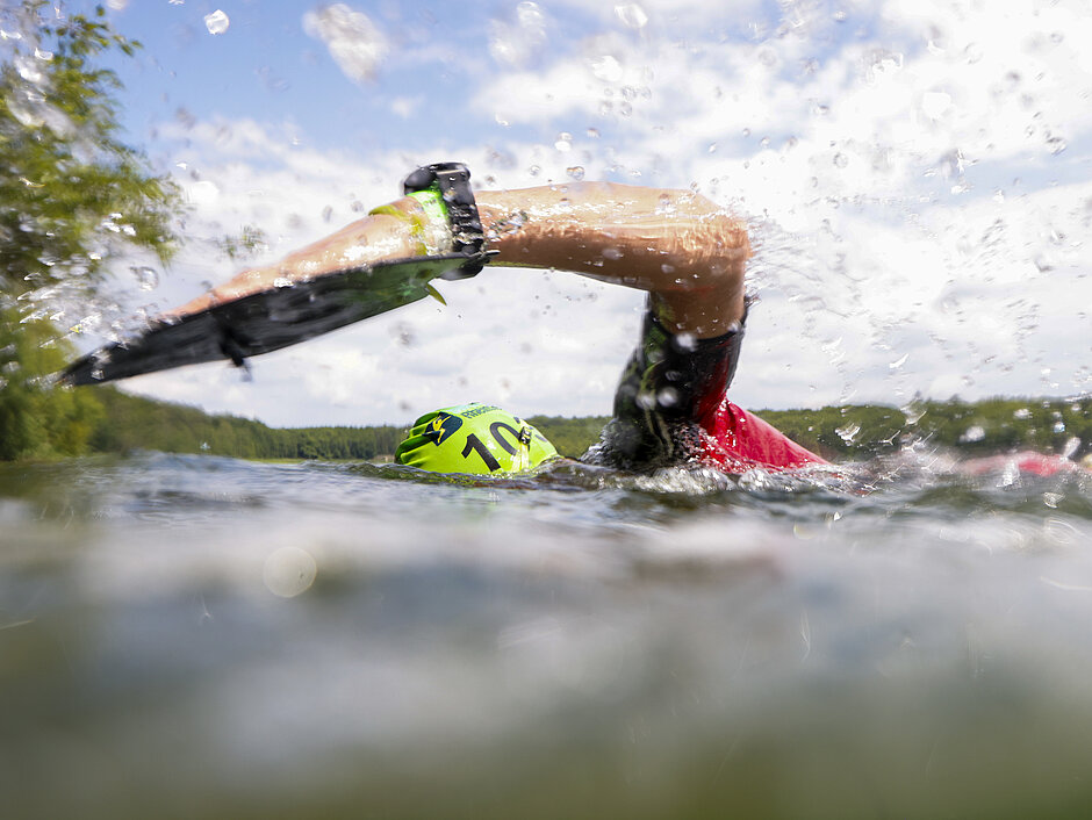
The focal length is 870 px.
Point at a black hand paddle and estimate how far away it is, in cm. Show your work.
Location: (270, 319)
Endpoints: (60, 379), (482, 257)
Apparent size = sqrt((482 - 60)**2 + (379 - 257)**2) = 439 px
Actual size ~ 31.9 cm
Distance from the camera = focal length * actual size / apparent size = 870 * 31.9 / 439 = 63.2 cm
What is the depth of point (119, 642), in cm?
38.0
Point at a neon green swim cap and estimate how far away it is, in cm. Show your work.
Location: (473, 441)
Endpoints: (400, 444), (553, 446)
Apparent size = sqrt((553 - 400)**2 + (446 - 444)**2) = 153 px
Actual size ~ 19.6 cm
Distance from the camera = focal length * actual size / apparent size = 870 * 19.6 / 153 = 111.5 cm
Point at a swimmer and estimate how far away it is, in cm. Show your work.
Location: (586, 246)
Endpoints: (216, 288), (823, 462)
Apparent size = sqrt((823 - 216)**2 + (462 - 288)**2) = 631 px
Actual size ~ 57.3 cm
Distance from the camera = focal length * actual size / apparent size = 870 * 57.3 / 631 = 79.0 cm
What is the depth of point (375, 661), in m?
0.38
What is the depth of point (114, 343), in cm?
61.3
